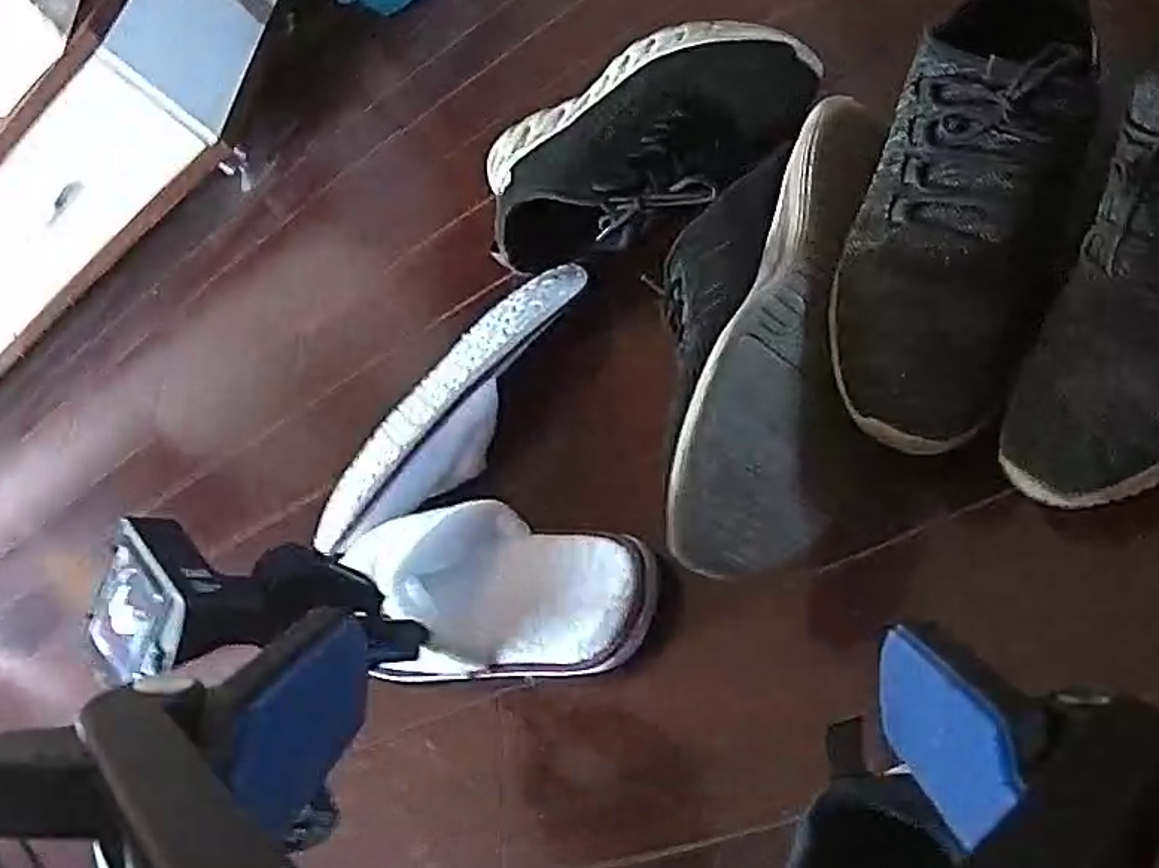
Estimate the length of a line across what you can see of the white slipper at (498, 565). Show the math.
Real size ≈ 10.8 cm
Edges: (496, 502), (504, 677)
Apparent size = sqrt((504 - 496)^2 + (677 - 502)^2) = 175 px
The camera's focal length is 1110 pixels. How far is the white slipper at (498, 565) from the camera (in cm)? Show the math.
Distance from the camera = focal length * real size / apparent size = 1110 * 10.8 / 175 = 68.5 cm
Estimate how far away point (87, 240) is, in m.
1.454
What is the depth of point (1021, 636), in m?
0.444
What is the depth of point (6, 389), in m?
1.807
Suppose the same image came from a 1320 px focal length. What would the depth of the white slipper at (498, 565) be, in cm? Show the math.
Distance from the camera = focal length * real size / apparent size = 1320 * 10.8 / 175 = 81.5 cm
